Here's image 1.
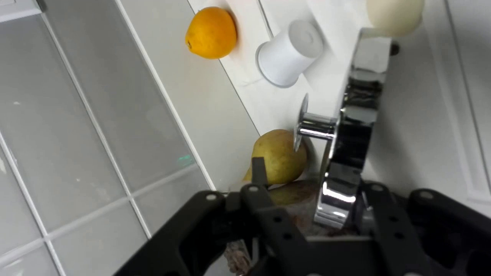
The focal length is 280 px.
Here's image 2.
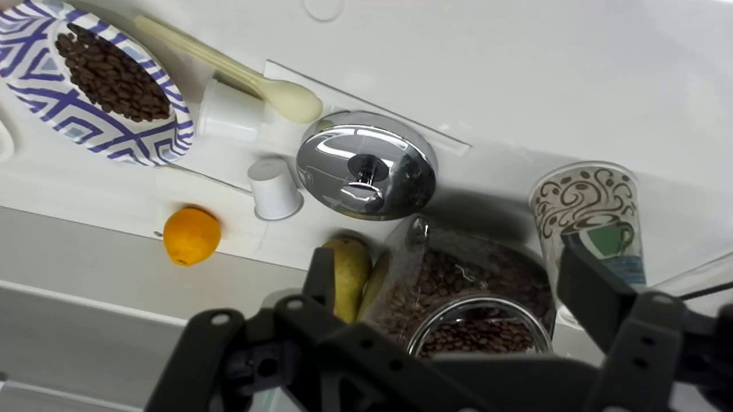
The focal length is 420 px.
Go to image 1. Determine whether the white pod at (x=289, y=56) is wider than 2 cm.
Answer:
yep
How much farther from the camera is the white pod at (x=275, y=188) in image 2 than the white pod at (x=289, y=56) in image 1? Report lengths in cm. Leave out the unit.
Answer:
14.8
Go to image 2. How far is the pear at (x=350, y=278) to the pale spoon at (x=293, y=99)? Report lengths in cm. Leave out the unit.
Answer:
20.4
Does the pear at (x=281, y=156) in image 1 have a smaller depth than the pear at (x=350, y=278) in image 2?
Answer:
yep
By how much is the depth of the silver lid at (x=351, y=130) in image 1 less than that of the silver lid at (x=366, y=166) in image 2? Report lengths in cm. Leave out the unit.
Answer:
23.6
